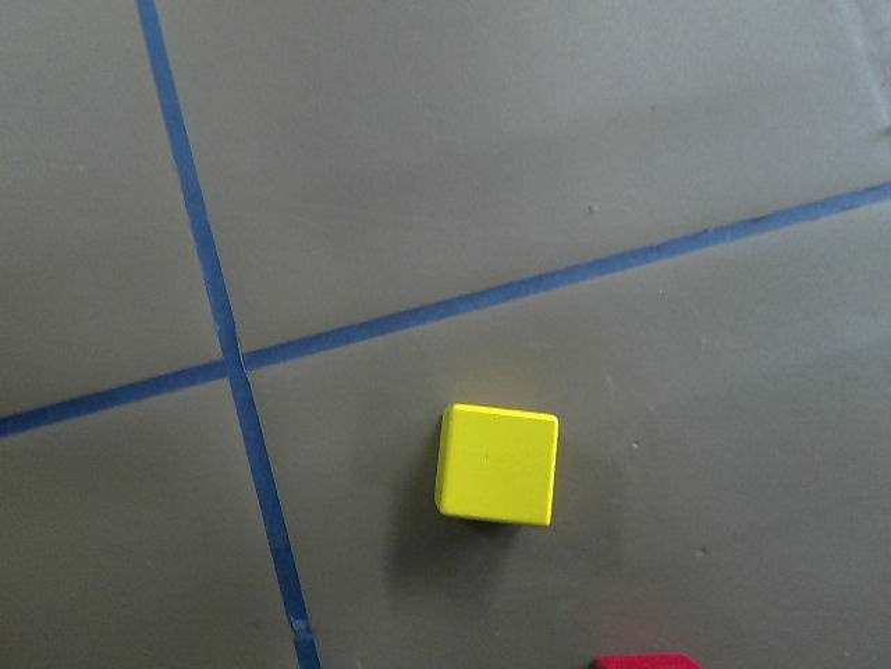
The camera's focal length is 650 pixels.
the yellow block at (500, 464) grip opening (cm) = 5.3
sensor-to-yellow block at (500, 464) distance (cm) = 28.6
